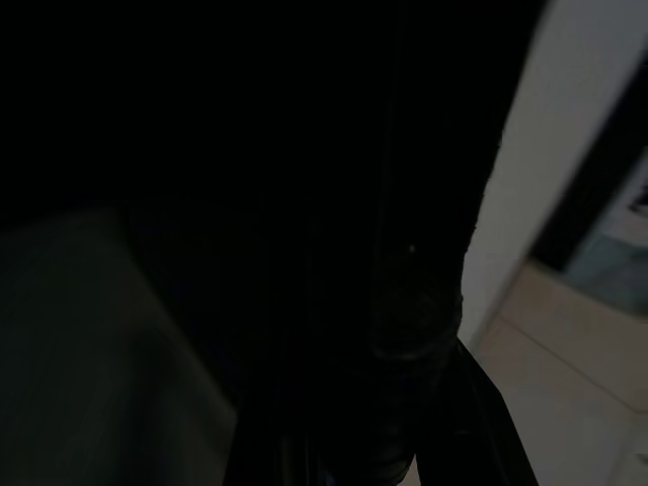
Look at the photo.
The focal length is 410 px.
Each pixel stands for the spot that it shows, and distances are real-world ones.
the point at 399,400–the point at 388,460 distance:
1.5 centimetres.
the point at 389,355–the point at 450,300 distance:
1.3 centimetres.
the point at 397,467–the point at 282,461 distance:
2.3 centimetres.
the point at 397,467 depth value:
7.4 centimetres.
estimated depth of the point at 399,400:
6.6 centimetres.
camera depth of the point at 388,460:
7.2 centimetres.
the point at 282,461 distance to camera:
6.4 centimetres.
the point at 381,452 z distance from camera:
7.1 centimetres.
